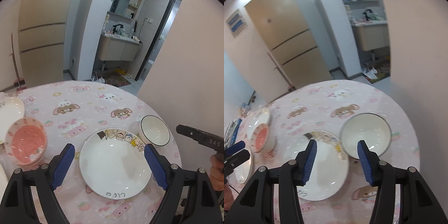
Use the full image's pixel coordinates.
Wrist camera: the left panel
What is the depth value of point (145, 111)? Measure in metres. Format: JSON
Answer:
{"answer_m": 0.456}
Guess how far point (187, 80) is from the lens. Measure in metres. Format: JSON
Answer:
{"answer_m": 0.402}
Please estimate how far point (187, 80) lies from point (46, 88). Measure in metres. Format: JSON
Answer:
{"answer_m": 0.652}
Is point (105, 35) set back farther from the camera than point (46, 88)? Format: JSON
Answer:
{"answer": true}
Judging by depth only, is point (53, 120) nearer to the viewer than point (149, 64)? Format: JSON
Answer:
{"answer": true}
